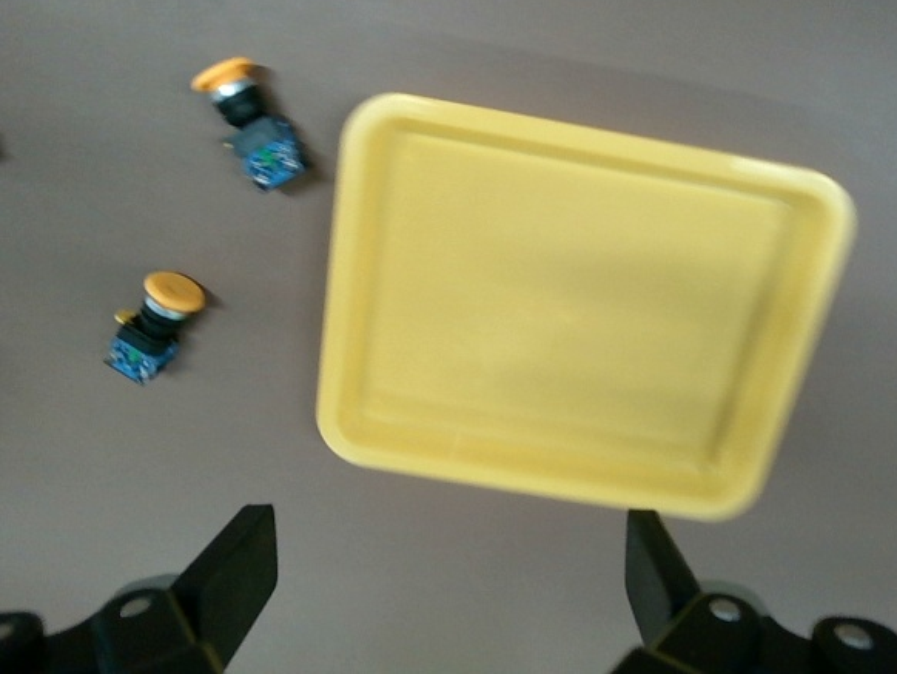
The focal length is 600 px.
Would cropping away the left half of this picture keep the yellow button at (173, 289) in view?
no
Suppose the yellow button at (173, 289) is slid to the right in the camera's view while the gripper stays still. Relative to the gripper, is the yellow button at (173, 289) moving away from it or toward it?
toward it
